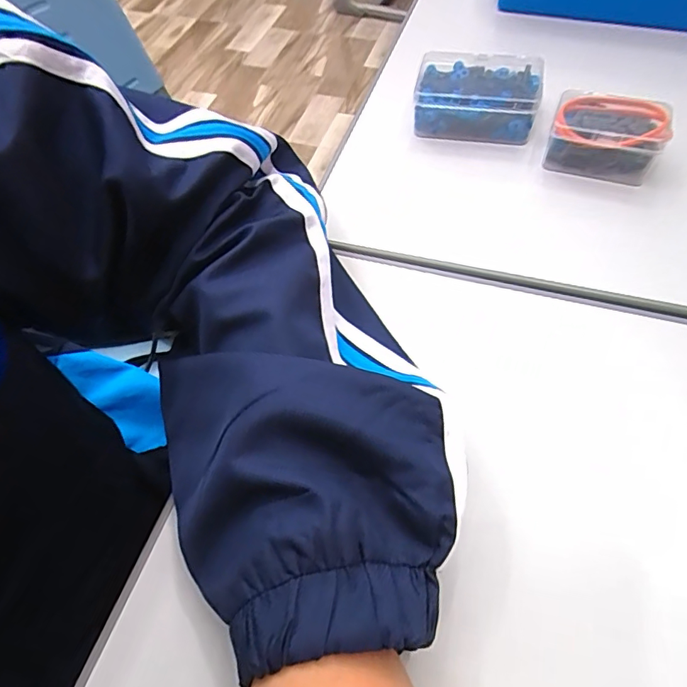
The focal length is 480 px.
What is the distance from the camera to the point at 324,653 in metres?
0.159

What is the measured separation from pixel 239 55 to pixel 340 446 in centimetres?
179.6

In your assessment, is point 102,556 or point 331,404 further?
point 102,556

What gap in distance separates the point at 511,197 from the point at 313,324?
218 mm

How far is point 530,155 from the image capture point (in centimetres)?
36.5

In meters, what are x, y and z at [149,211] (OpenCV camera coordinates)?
(-0.088, -0.060, 0.221)

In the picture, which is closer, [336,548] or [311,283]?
[336,548]

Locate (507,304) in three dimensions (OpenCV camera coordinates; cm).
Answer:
(10.6, -2.5, 31.1)

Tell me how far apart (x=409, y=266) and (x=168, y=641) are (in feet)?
0.798

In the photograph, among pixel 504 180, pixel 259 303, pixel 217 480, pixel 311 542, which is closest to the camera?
pixel 311 542

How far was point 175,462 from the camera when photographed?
0.235 meters

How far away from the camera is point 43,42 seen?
19.8 cm

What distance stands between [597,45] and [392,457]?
0.469 metres

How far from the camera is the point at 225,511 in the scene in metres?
0.195

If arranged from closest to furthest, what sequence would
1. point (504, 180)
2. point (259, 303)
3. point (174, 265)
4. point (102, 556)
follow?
point (259, 303) < point (174, 265) < point (102, 556) < point (504, 180)

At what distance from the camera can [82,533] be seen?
1.021 ft

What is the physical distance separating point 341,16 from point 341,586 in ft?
6.890

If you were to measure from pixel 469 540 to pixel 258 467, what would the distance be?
10.9cm

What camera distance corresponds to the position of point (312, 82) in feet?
4.975

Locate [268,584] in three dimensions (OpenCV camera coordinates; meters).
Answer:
(-0.027, 0.088, 0.174)

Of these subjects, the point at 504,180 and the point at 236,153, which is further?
the point at 504,180

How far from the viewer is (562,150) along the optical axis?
0.344 m

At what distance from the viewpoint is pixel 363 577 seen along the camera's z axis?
0.175m
